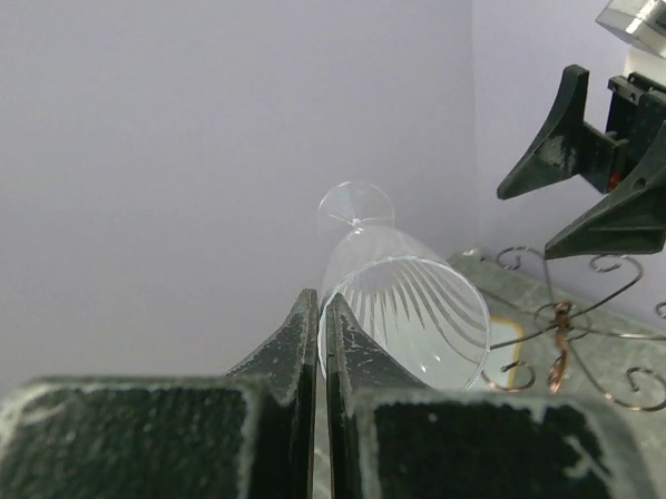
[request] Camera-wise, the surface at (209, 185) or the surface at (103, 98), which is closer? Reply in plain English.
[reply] Between the surface at (209, 185) and the surface at (103, 98), the lens is nearest to the surface at (103, 98).
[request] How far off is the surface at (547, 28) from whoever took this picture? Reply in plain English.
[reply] The distance between the camera and the surface at (547, 28) comes out to 0.747 meters.
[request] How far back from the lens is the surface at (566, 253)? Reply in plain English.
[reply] In camera coordinates, the surface at (566, 253) has a depth of 0.334 meters.
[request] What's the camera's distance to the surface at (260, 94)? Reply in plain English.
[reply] From where the picture was taken, the surface at (260, 94) is about 0.647 meters away.
